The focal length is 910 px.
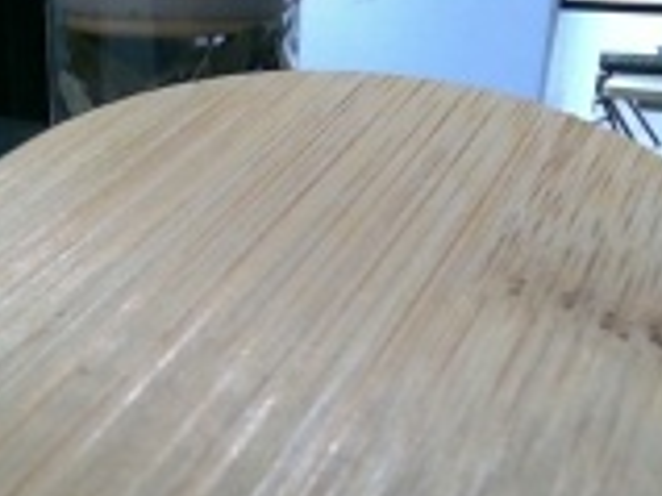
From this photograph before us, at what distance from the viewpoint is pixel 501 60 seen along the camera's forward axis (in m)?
1.790

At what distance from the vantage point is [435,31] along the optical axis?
1.819m

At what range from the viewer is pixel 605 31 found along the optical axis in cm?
189.2

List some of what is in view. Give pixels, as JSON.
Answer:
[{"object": "lid", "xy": [364, 389]}]

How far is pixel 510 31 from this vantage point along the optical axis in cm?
177.3

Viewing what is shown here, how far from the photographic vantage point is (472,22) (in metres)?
1.792

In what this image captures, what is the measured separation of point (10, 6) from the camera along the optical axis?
5.096ft

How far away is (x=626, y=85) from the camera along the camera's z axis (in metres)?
1.513

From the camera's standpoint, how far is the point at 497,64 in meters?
1.793
